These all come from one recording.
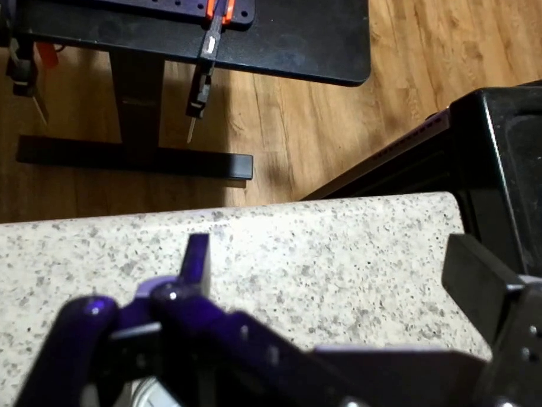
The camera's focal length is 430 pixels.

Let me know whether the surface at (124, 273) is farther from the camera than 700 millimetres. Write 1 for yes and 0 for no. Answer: 0
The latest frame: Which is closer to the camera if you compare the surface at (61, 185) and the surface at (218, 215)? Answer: The surface at (218, 215)
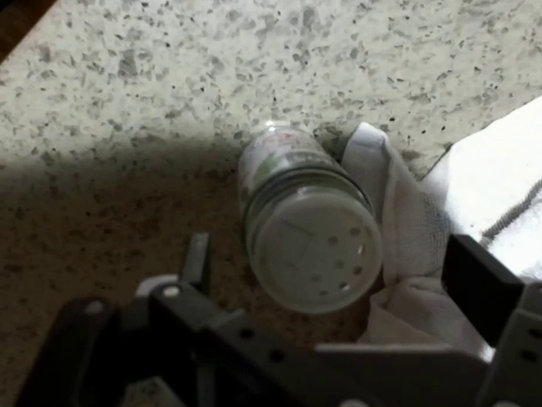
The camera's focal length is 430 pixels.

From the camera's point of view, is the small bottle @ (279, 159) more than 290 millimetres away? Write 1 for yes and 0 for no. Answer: 0
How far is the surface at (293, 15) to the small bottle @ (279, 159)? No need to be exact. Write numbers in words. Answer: Ninety-two millimetres
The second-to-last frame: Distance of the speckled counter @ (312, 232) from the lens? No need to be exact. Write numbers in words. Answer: Three hundred eighty-six millimetres
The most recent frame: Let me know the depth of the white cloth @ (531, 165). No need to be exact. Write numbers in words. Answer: Two hundred forty-two millimetres
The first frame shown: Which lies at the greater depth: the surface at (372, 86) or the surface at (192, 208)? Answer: The surface at (372, 86)
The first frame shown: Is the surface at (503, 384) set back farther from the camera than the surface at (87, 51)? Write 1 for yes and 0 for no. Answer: 0
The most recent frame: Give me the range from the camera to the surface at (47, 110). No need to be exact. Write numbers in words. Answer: Two hundred seven millimetres
